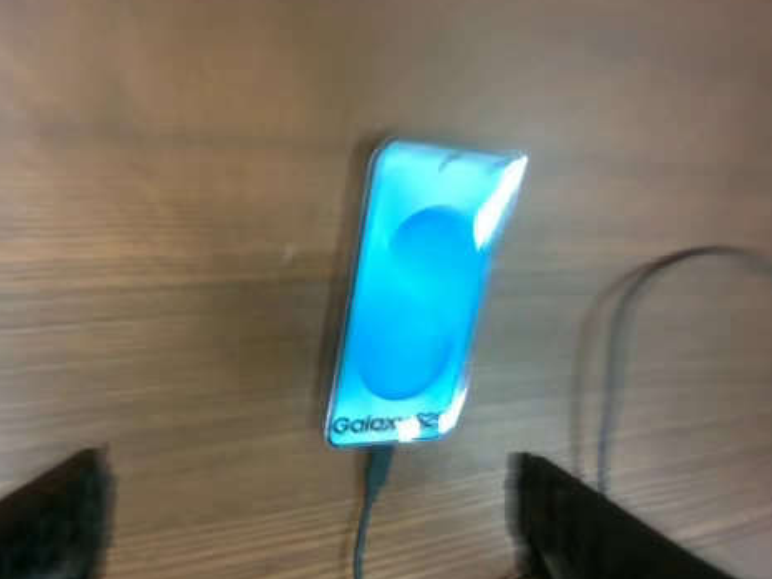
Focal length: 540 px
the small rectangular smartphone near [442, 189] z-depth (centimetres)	23
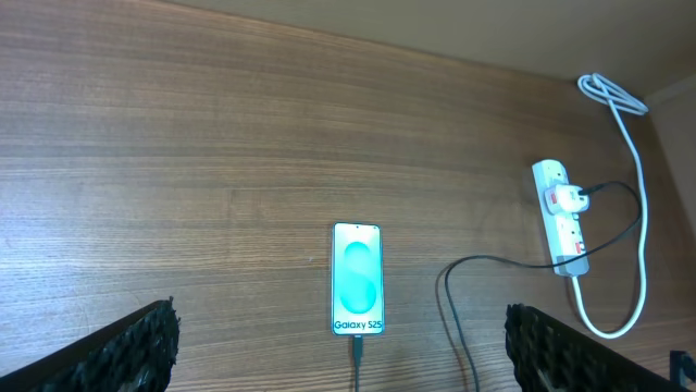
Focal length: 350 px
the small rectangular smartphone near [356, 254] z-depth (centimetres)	48
